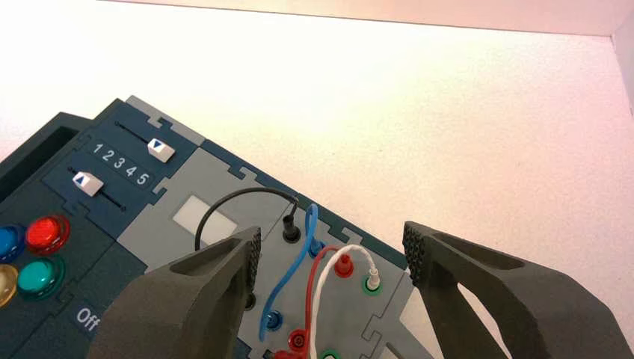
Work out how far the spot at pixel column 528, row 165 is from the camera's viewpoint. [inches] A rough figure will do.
13 inches
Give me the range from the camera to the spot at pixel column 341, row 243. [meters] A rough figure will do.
0.23 meters
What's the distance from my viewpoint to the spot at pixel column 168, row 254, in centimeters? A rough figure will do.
24 centimeters
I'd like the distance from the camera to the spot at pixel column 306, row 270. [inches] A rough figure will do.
9 inches
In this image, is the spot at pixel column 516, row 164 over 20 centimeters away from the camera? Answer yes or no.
yes
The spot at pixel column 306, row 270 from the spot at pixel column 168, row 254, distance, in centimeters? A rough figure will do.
10 centimeters
